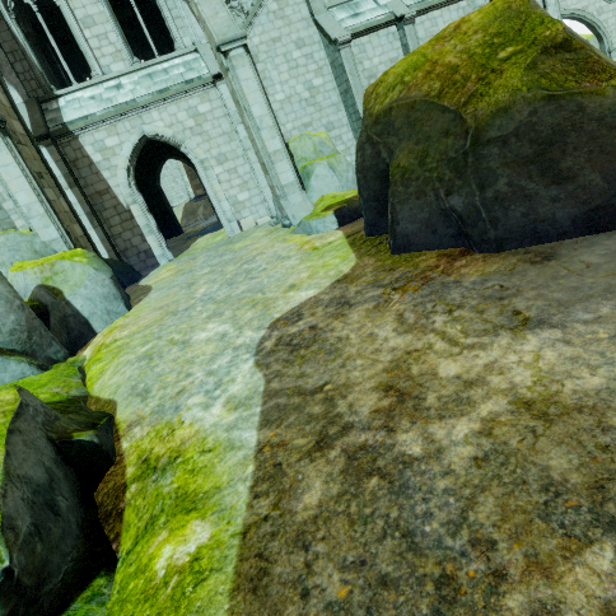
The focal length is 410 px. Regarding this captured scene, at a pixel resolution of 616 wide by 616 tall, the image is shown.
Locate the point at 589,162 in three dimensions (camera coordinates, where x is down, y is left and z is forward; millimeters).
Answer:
(-1798, -3471, 4731)

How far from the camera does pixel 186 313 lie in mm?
8630

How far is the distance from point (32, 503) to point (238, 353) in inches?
109

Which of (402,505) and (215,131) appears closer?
(402,505)

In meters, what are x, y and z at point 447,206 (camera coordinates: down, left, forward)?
(-1.51, -2.07, 5.84)

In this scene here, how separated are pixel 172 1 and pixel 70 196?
831 centimetres

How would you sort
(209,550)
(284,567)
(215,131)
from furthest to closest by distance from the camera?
1. (215,131)
2. (209,550)
3. (284,567)

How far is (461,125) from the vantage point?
560 cm

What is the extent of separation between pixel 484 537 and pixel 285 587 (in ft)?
3.81

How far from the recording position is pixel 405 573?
229 cm

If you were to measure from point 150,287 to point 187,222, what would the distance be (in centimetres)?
2432

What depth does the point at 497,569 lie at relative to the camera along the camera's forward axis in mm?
2117

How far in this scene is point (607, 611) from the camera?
1.79 metres

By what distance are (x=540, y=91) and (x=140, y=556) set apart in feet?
21.7

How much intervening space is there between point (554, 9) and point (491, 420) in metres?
29.8

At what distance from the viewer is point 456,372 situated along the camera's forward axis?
3.56 meters

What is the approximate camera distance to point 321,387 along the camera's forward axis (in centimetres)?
419

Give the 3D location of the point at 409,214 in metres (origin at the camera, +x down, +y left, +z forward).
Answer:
(-1.55, -1.67, 6.51)

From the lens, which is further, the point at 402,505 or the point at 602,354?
the point at 602,354

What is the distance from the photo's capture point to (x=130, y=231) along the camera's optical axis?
16051 millimetres

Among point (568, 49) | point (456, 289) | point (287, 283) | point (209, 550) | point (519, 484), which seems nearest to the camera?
point (519, 484)

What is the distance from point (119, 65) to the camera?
49.0 feet

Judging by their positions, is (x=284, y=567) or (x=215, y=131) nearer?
(x=284, y=567)
